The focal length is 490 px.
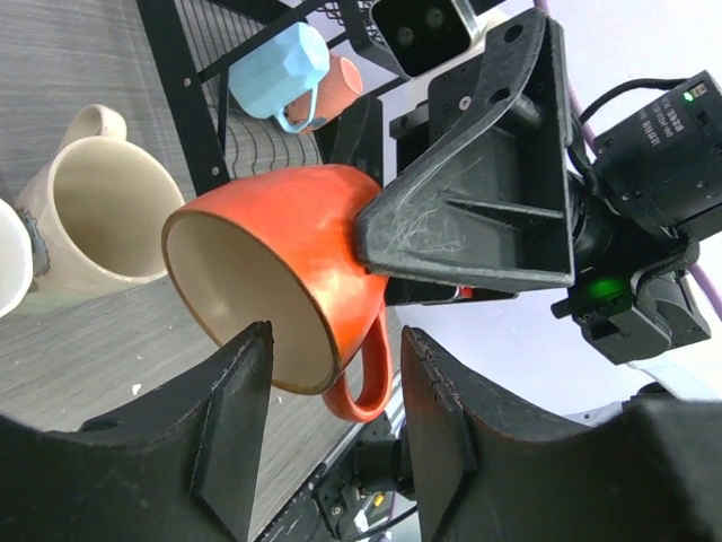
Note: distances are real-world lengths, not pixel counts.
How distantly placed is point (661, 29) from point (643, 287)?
0.547 m

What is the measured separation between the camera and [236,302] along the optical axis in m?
0.159

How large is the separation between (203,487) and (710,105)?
0.235 m

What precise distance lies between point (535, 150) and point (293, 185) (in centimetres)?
9.2

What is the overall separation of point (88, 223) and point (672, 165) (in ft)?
1.202

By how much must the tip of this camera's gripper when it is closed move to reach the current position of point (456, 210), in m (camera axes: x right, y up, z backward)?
(0.037, 0.037, 0.000)

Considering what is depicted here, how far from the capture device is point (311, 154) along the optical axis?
74.3cm

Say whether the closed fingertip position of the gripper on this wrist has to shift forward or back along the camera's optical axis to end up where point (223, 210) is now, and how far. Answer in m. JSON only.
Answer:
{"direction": "back", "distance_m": 0.033}

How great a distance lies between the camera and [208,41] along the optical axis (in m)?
0.603

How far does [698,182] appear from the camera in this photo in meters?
0.214

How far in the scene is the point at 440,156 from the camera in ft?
0.478

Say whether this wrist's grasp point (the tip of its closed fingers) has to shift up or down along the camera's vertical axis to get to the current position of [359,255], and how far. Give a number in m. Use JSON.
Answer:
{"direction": "up", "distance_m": 0.023}

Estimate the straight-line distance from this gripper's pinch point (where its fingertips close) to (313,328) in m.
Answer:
0.008

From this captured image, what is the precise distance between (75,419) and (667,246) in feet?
1.342

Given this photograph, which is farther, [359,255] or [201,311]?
[201,311]

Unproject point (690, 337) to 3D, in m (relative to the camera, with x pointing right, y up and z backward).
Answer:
(0.185, -0.037, -0.278)

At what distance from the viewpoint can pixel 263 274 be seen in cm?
15.6

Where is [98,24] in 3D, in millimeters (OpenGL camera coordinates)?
(-264, 248, -478)

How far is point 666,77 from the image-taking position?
0.648 metres

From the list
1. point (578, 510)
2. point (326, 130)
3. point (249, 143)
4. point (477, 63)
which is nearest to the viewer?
point (578, 510)

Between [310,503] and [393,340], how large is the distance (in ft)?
1.095

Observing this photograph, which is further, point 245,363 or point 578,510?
point 245,363

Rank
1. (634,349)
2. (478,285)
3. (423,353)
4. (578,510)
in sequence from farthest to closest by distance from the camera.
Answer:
(634,349) → (478,285) → (423,353) → (578,510)

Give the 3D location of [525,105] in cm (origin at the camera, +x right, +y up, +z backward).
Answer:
(5.5, 5.5, -16.5)

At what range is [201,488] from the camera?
72 mm

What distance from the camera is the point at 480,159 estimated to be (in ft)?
0.531

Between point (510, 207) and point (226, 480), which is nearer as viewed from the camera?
point (226, 480)
